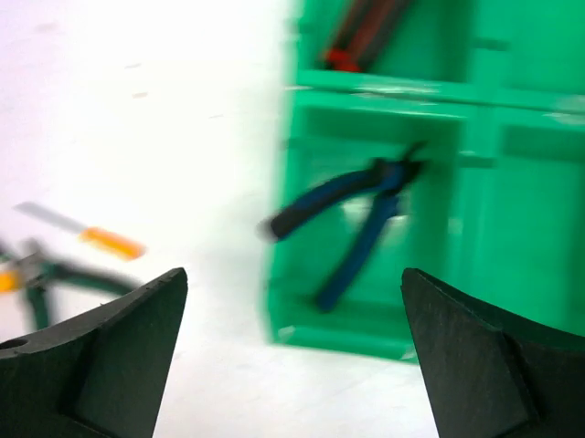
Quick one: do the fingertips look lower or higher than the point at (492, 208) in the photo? Lower.
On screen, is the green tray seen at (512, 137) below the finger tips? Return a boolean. False.
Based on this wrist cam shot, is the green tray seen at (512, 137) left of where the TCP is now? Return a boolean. False
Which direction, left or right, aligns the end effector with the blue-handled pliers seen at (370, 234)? Right.
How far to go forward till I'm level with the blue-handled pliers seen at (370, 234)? 0.098 m.
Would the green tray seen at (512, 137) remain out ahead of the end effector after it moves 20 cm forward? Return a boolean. False
